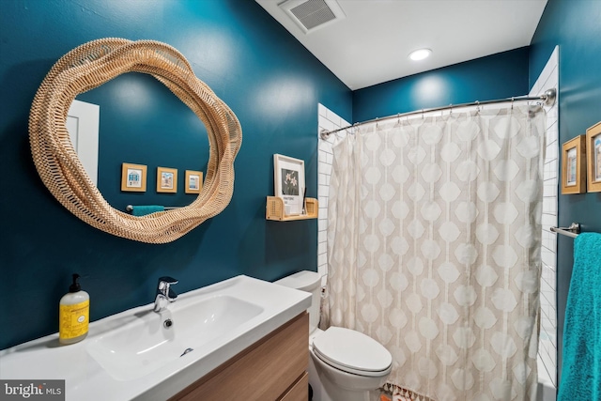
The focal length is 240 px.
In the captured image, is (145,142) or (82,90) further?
(145,142)

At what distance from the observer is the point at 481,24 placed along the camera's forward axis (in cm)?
162

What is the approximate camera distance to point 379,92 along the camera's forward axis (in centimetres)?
244

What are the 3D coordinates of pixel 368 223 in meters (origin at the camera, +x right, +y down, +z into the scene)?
(0.47, 0.16, 1.70)

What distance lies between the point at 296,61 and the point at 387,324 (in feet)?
6.39

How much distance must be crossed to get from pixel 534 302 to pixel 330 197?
1.29 m

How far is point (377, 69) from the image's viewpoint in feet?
7.14

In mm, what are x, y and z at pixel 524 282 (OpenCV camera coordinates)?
(1160, 423, 1267)

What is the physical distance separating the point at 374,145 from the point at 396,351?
1371 millimetres

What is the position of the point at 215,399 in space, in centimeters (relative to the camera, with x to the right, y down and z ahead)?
(-24, 56, 68)

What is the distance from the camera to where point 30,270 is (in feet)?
2.33

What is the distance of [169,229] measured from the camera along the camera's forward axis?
96 cm

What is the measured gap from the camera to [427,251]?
1.48m

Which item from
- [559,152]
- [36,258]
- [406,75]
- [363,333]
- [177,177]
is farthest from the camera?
[406,75]

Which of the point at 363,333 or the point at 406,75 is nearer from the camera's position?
the point at 363,333

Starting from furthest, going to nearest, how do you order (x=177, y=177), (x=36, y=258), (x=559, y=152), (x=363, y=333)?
1. (x=363, y=333)
2. (x=559, y=152)
3. (x=177, y=177)
4. (x=36, y=258)

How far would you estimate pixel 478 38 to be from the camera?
5.76 ft

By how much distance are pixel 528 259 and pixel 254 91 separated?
1737mm

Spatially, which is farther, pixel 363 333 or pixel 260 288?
pixel 363 333

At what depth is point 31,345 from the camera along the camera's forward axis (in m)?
0.69

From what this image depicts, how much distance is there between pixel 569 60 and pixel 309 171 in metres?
1.50

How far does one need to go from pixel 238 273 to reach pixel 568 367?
1.33 meters

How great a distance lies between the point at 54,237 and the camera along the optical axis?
29.7 inches
